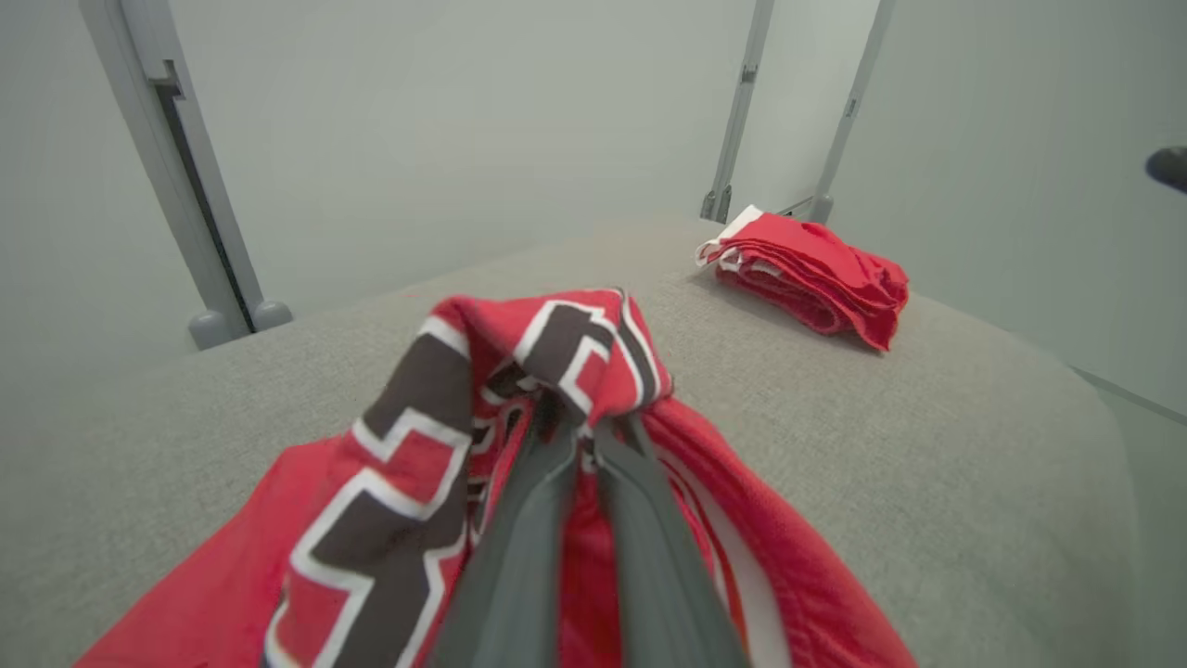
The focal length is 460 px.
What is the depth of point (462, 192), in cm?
69.6
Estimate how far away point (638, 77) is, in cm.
82.0
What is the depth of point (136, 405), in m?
0.21
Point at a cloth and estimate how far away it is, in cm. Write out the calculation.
Position in the image: (838, 286)
Endpoints: (724, 229), (898, 319)
Span in the image = sqrt((898 - 724)^2 + (319 - 229)^2) = 196 px
True span: about 14.2 cm
Depth = focal length * true span / span in the image = 460 * 14.2 / 196 = 33.3 cm
